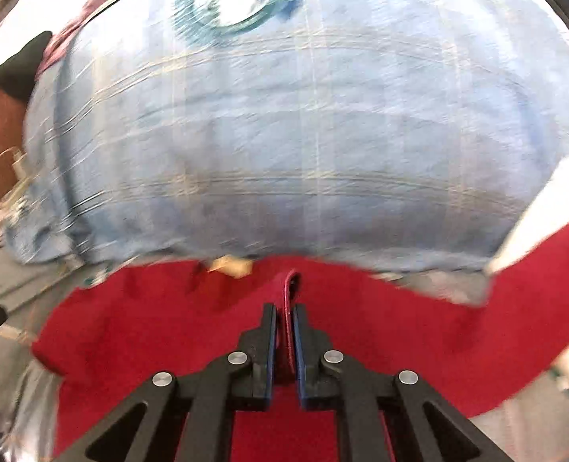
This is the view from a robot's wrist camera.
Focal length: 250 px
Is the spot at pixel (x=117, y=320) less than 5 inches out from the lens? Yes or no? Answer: No.
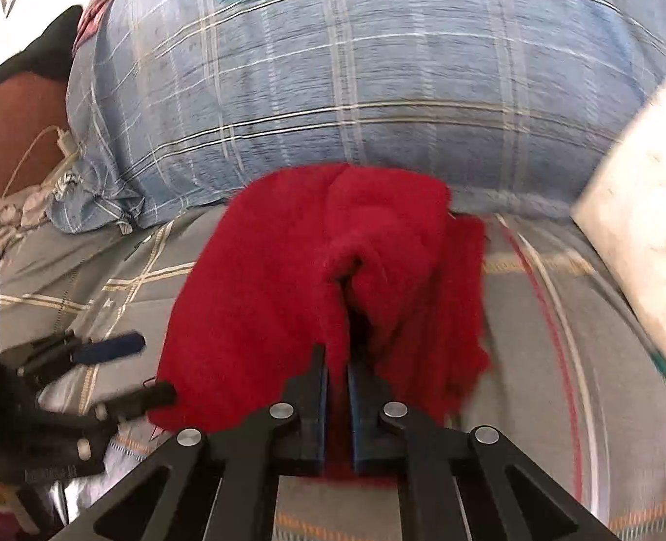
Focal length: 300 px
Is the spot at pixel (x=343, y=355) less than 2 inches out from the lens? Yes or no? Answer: No.
